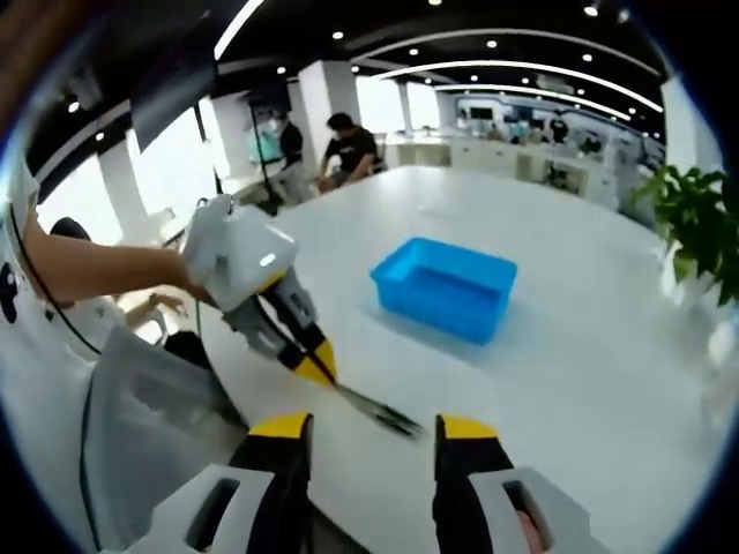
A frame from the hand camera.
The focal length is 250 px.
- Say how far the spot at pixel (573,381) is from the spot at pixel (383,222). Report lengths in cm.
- 50.7 cm
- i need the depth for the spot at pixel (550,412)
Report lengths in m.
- 0.178 m
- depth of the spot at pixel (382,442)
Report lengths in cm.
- 19.4 cm
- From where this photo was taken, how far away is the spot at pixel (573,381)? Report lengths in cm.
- 19.4 cm
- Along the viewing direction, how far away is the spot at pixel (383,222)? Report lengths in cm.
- 57.2 cm
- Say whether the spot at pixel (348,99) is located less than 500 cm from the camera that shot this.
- yes
